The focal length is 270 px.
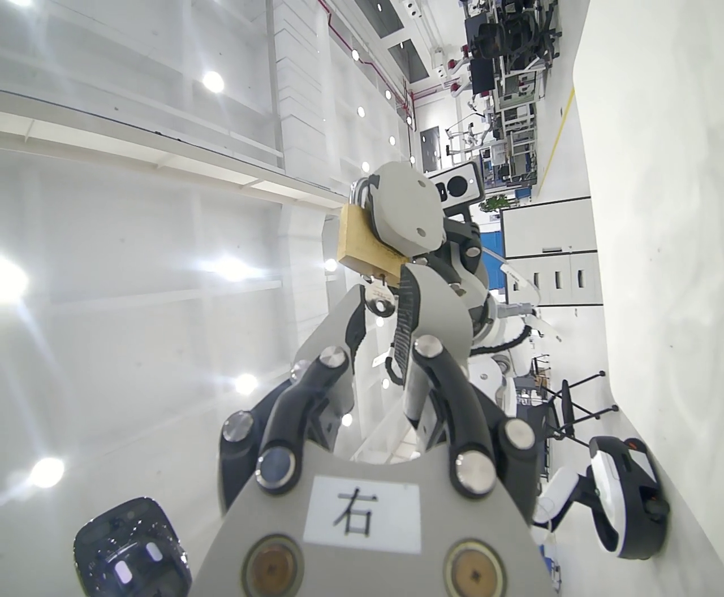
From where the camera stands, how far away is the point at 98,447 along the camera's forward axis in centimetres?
204.1

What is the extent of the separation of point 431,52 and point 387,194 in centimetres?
683.3

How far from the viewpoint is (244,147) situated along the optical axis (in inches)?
133.06

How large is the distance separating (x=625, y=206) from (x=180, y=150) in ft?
10.236

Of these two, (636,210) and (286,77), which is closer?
(636,210)

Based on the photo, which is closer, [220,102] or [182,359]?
[182,359]

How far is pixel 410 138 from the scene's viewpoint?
6158 mm

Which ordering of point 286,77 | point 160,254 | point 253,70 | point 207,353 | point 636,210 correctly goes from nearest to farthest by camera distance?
point 636,210 < point 160,254 < point 207,353 < point 253,70 < point 286,77

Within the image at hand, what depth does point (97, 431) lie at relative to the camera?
2044mm

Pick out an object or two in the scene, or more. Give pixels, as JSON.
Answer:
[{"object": "silver key", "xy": [379, 299]}]

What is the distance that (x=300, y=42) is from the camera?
386.2 cm

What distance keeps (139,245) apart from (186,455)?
2.173 m

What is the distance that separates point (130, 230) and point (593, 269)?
3585 millimetres

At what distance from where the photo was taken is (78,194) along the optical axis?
6.430 ft

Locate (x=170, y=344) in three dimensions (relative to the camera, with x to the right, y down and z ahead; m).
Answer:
(-1.965, 0.613, 2.635)

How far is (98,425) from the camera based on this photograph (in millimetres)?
2062

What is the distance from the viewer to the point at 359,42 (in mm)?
5013

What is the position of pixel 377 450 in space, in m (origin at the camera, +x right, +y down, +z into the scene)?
(0.229, 3.272, 5.222)
